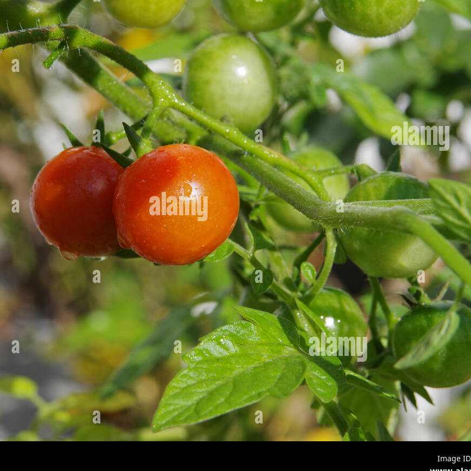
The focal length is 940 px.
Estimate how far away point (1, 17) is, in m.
0.245
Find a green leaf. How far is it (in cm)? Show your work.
Pixel: (233, 370)
Edge pixels: (153, 421), (297, 334)
Size in pixels = sqrt((297 - 153)^2 + (421 - 334)^2) = 168 px
Actual size ≈ 3.7 cm
Depth = focal length * actual size / size in pixels = 940 * 3.7 / 168 = 20.7 cm
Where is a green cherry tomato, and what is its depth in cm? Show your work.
Pixel: (387, 241)
Edge pixels: (384, 171), (390, 277)
Size in pixels = sqrt((390 - 384)^2 + (277 - 171)^2) = 106 px
Actual size ≈ 2.6 cm
Depth = focal length * actual size / size in pixels = 940 * 2.6 / 106 = 23.1 cm
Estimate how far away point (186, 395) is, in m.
0.201
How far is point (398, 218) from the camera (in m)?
0.187
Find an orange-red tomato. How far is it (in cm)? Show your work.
Pixel: (176, 204)
Edge pixels: (119, 234), (231, 175)
Size in pixels = sqrt((231 - 119)^2 + (234 - 175)^2) = 127 px
Actual size ≈ 2.9 cm
Depth = focal length * actual size / size in pixels = 940 * 2.9 / 127 = 21.5 cm
